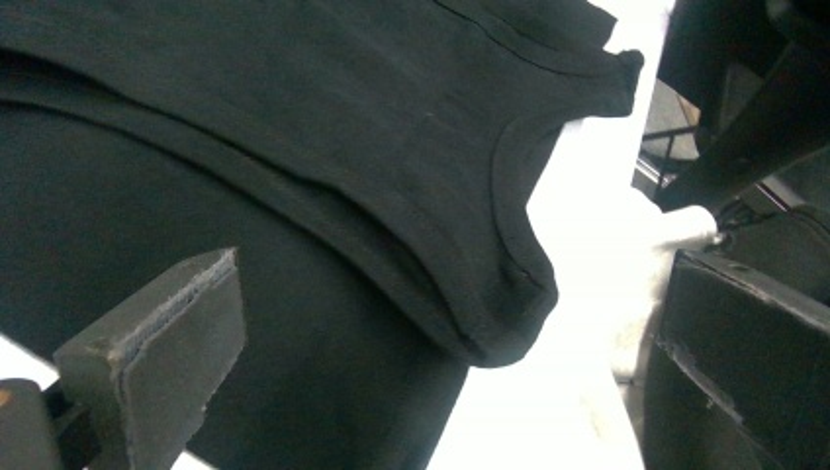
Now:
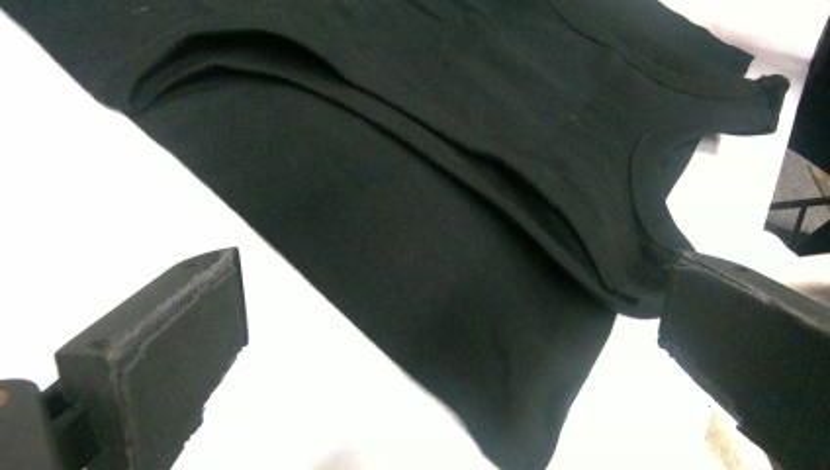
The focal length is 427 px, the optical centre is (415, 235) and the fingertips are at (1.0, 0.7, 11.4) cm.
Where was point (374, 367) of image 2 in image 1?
out of view
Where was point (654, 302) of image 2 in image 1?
[509, 345]
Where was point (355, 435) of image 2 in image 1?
out of view
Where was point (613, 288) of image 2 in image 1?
[466, 331]
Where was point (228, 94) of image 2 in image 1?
out of view
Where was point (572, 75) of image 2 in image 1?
[428, 59]
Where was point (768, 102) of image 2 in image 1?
[625, 83]
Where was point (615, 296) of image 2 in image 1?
[466, 344]
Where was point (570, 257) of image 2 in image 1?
[421, 297]
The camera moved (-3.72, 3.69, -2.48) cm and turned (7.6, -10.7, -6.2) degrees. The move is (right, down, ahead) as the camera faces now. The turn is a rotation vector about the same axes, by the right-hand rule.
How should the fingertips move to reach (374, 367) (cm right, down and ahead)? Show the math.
Match in image 1: out of view, so can't triangulate
Depth ≈ 15.0 cm
Right of the camera = (x − centre x) × depth ÷ focal length = (374 − 415) × 15.0 ÷ 427 = -1.4 cm
Down from the camera = (y − centre y) × depth ÷ focal length = (367 − 235) × 15.0 ÷ 427 = 4.6 cm
From the fingertips = (right, down, depth) − fingertips = (-1.4, 4.6, 15.0) − (1.0, 0.7, 11.4) = (-2.4, 3.9, 3.6) cm
Between the fingers? no
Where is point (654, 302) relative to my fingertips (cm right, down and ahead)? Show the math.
Match in image 1: (509, 345)
Lens distortion: small
Corrected for the turn = (509, 345) rotated by (-7.6, 10.7, 6.2) degrees = (587, 432)
Disparity in y = 432 − 302 = 130 px
Pixels from centre = 432 − 235 = 197 px
Depth = (focal length × move down − pixels from centre × move ahead) ÷ disparity = (427 × 3.69 − 197 × (-2.48)) ÷ 130 = (1575.63 − (-488.56)) ÷ 130 = 2064.19 ÷ 130 = 15.9 cm
Right of the camera = (x − centre x) × depth ÷ focal length = (654 − 415) × 15.9 ÷ 427 = 8.9 cm
Down from the camera = (y − centre y) × depth ÷ focal length = (302 − 235) × 15.9 ÷ 427 = 2.5 cm
From the fingertips = (right, down, depth) − fingertips = (8.9, 2.5, 15.9) − (1.0, 0.7, 11.4) = (7.9, 1.8, 4.5) cm
Between the fingers? no
